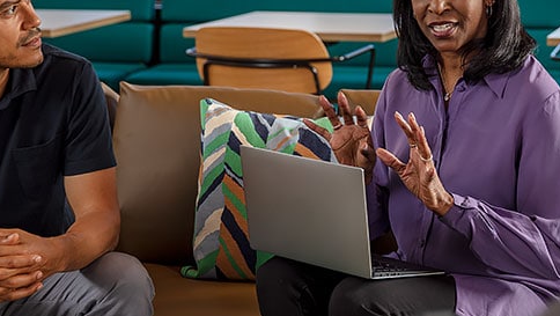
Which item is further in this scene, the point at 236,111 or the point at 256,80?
the point at 256,80

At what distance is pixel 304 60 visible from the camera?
4430 millimetres

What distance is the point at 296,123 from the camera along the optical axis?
2640 mm

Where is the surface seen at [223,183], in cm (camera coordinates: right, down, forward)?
(-13, 6, 263)

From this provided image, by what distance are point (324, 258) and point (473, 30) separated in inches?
21.1

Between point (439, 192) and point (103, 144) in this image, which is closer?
point (439, 192)

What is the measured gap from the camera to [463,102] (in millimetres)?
2261

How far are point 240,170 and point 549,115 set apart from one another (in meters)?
0.76

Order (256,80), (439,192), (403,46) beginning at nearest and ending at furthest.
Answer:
(439,192) < (403,46) < (256,80)

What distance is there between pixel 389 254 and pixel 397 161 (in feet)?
1.41

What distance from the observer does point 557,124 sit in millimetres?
2152

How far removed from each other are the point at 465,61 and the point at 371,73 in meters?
2.96

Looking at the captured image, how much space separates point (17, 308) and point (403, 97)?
0.89 m

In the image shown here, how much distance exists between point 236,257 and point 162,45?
375cm

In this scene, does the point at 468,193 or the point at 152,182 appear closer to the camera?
the point at 468,193

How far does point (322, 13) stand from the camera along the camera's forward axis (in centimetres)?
584

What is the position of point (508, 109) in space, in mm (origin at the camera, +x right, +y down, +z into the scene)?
(431, -92, 2196)

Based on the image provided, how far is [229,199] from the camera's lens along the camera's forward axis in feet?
8.61

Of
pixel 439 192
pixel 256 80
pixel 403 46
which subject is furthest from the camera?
pixel 256 80

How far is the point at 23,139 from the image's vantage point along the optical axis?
2.41 metres

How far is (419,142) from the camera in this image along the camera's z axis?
79.7 inches

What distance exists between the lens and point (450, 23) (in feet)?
7.49

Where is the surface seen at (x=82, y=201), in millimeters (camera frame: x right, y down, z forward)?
(-408, 91, 2411)
